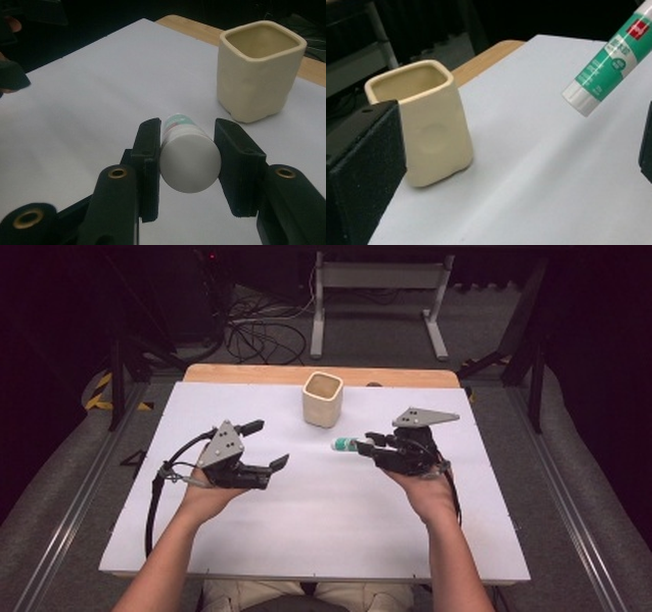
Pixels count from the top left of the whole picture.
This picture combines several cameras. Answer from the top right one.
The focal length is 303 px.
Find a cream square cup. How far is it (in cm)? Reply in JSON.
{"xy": [425, 123], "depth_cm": 28.2}
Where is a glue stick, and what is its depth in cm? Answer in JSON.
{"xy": [616, 49], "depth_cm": 19.3}
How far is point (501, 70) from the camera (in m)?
0.540
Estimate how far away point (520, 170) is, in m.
0.328
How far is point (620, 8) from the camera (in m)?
1.156
